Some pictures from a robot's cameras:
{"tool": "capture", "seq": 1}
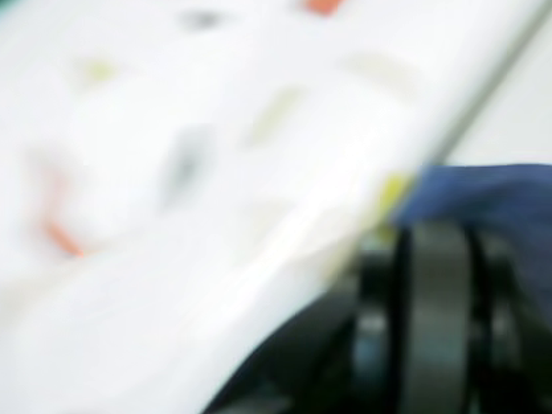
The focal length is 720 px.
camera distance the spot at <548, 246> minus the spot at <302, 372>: 5 cm
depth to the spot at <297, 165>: 15 cm
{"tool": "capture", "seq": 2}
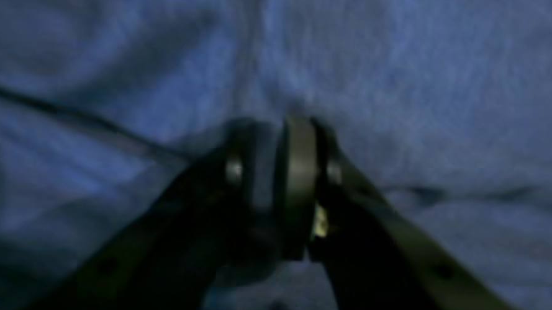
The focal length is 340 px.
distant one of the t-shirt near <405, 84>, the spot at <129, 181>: the t-shirt near <405, 84>
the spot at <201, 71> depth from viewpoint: 14 cm
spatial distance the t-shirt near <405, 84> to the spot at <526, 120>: 9 cm
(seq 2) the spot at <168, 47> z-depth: 14 cm
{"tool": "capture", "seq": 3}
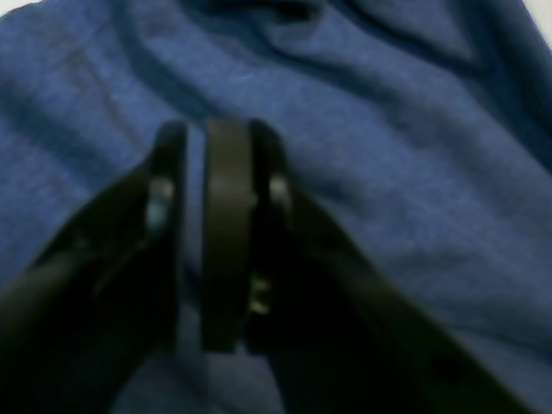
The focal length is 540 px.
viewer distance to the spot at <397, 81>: 26 cm
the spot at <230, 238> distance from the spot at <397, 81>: 18 cm
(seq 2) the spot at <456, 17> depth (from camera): 18 cm
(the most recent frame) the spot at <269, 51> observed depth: 24 cm
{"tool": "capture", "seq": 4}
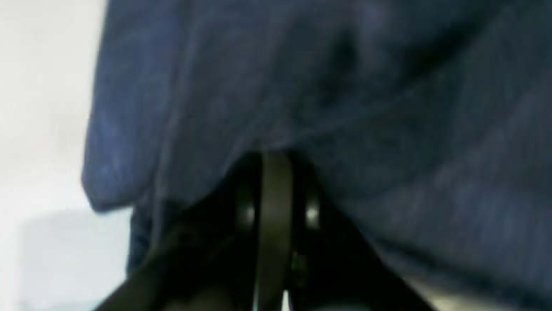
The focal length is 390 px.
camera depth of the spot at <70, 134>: 10 cm
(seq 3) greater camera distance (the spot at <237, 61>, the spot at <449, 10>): the spot at <449, 10>
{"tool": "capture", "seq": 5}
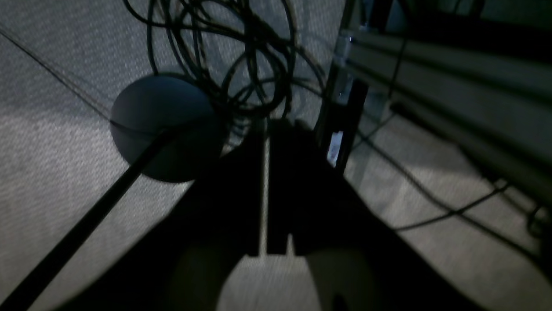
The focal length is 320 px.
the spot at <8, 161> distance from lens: 24 cm
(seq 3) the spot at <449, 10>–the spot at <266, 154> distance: 22 cm
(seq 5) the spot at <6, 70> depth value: 22 cm
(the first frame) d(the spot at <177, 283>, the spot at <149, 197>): 2 cm
